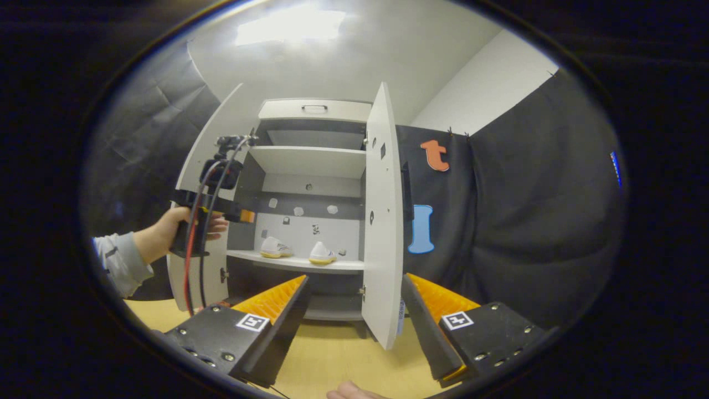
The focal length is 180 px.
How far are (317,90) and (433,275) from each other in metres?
2.322

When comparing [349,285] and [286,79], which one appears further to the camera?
[286,79]

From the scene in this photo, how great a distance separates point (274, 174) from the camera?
858mm

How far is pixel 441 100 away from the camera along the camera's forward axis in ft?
5.248

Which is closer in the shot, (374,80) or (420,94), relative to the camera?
(374,80)

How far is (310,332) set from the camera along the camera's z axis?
460 mm

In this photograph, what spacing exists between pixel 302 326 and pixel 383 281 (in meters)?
0.467

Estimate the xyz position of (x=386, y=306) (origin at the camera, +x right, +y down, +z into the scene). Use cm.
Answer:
(5.9, 22.7, 28.7)

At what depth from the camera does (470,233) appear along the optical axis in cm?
98.7

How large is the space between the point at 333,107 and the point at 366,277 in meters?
0.771

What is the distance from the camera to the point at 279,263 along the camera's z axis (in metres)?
0.479

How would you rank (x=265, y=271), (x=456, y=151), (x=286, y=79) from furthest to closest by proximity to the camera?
(x=286, y=79) > (x=456, y=151) > (x=265, y=271)

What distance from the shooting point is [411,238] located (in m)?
0.966

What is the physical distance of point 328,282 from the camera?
0.724 meters

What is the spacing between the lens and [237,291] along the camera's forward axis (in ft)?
1.592

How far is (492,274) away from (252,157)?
148.5 cm

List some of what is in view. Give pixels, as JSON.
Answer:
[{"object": "pale wooden floor", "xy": [333, 354]}]

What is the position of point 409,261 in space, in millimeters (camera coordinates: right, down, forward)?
(308, 377, 933)
